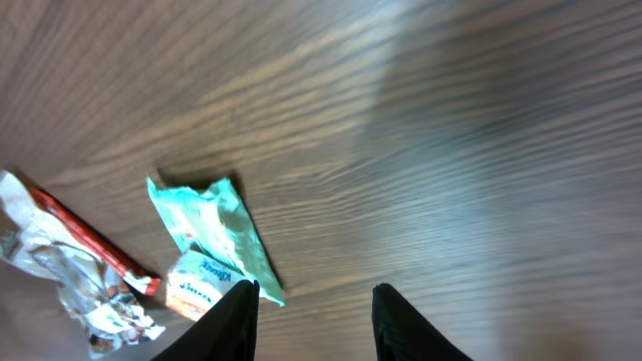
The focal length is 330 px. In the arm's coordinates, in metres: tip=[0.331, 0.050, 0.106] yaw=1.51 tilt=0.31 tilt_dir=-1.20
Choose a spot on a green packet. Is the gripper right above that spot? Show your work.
Green packet: pixel (206, 216)
Spot straight below the gripper: (375, 139)
Offset right in the picture ≈ -0.105 m
Offset up in the picture ≈ -0.058 m
Picture right, in the arm's axes = (cos(yaw), sin(yaw)) = (cos(1.51), sin(1.51)) = (0.061, 0.998)
Picture up, in the arm's axes = (-sin(yaw), cos(yaw)) = (-0.998, 0.061)
Move = offset right * picture right + offset up * picture up = -0.105 * (0.061, 0.998) + (-0.058) * (-0.998, 0.061) = (0.051, -0.108) m
New position = tip + move = (0.331, 0.050) + (0.051, -0.108) = (0.382, -0.058) m
Distance to move = sqrt(0.051^2 + (-0.108)^2) = 0.119 m
Lined up (within 0.02 m)? 0.119 >= 0.02, so no
